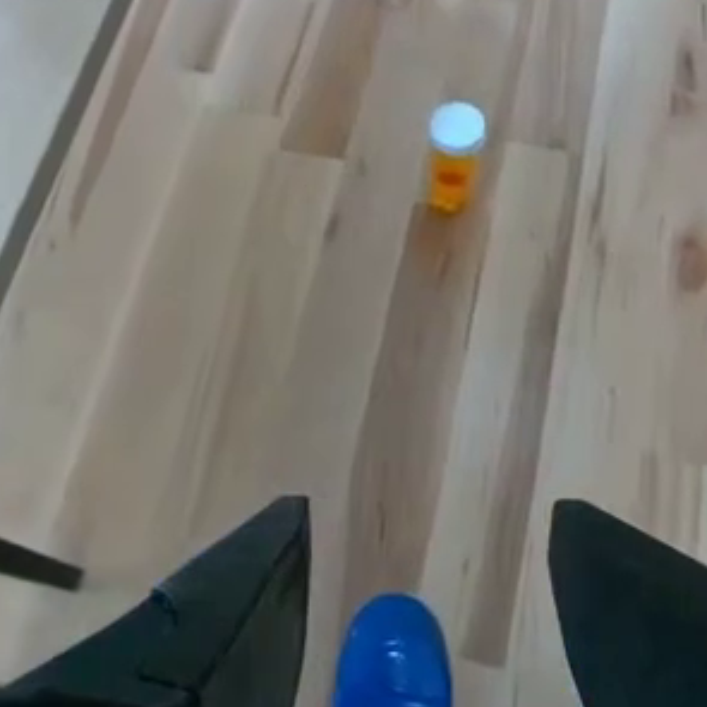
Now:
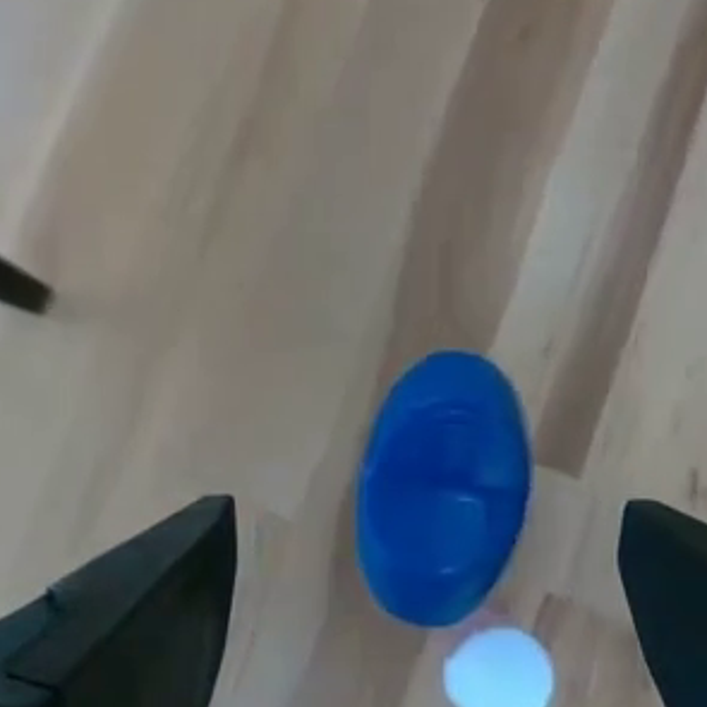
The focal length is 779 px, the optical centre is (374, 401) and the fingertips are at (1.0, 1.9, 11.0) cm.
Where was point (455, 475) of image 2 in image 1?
[398, 691]
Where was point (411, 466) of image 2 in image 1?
[367, 687]
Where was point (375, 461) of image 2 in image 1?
[343, 684]
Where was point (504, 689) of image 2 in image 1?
out of view
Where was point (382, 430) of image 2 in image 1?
[345, 658]
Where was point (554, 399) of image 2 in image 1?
[476, 606]
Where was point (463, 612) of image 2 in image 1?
out of view
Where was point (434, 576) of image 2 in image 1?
out of view
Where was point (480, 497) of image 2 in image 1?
[419, 704]
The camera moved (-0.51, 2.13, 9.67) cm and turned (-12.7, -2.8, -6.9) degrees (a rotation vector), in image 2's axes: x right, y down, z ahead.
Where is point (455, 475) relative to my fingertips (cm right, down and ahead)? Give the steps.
In image 1: (398, 691)
Lens distortion: small
Corrected for the turn = (398, 691) rotated by (12.7, 2.8, 6.9) degrees = (411, 510)
Parallax in x = 411 − 455 = -44 px
Pixels from centre = 411 − 374 = 37 px
Depth = (focal length × move right − pixels from centre × move ahead) / parallax = (779 × (-0.51) − 37 × 9.67) / (-44) = (-397.29 − 357.79) / (-44) = -755.08 / (-44) = 17.2 cm
Right of the camera = (x − centre x) × depth / focal length = (455 − 374) × 17.2 / 779 = 1.8 cm
Down from the camera = (y − centre y) × depth / focal length = (475 − 401) × 17.2 / 779 = 1.6 cm
From the fingertips = (right, down, depth) − fingertips = (1.8, 1.6, 17.2) − (1.0, 1.9, 11.0) = (0.8, -0.3, 6.2) cm
Between the fingers? no
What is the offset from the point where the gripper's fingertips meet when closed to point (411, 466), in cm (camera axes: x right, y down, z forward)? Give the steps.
In image 1: (367, 687)
Lens distortion: small
Corrected for the turn = (367, 687) rotated by (12.7, 2.8, 6.9) degrees = (382, 503)
Parallax in y = 503 − 466 = 37 px
Pixels from centre = 503 − 401 = 102 px
Depth = (focal length × move down − pixels from centre × move ahead) / parallax = (779 × 2.13 − 102 × 9.67) / 37 = (1659.27 − 986.34) / 37 = 672.93 / 37 = 18.2 cm
Right of the camera = (x − centre x) × depth / focal length = (411 − 374) × 18.2 / 779 = 0.9 cm
Down from the camera = (y − centre y) × depth / focal length = (466 − 401) × 18.2 / 779 = 1.5 cm
From the fingertips = (right, down, depth) − fingertips = (0.9, 1.5, 18.2) − (1.0, 1.9, 11.0) = (-0.1, -0.4, 7.2) cm
Between the fingers? no
